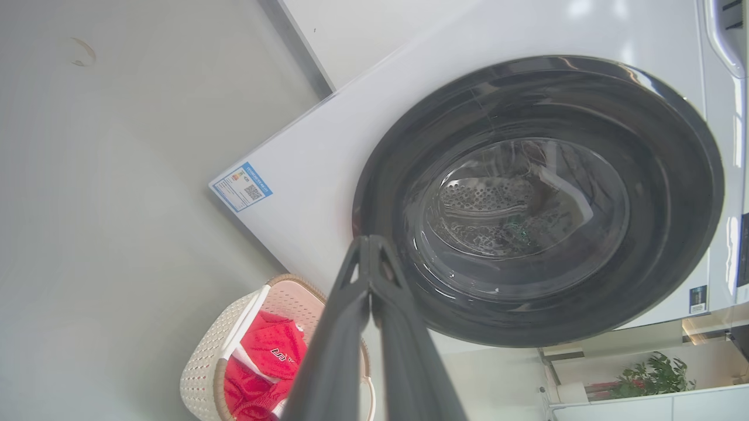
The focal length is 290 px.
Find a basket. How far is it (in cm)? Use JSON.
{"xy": [287, 297], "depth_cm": 53.7}
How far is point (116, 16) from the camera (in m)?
0.526
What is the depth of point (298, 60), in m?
1.080
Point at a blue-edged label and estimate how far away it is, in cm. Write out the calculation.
Pixel: (243, 189)
Endpoints: (231, 173), (252, 204)
Size in pixels = sqrt((252 - 231)^2 + (204 - 173)^2) = 37 px
Real size ≈ 6.7 cm
Depth = focal length * real size / size in pixels = 290 * 6.7 / 37 = 52.5 cm
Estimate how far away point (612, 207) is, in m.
0.388
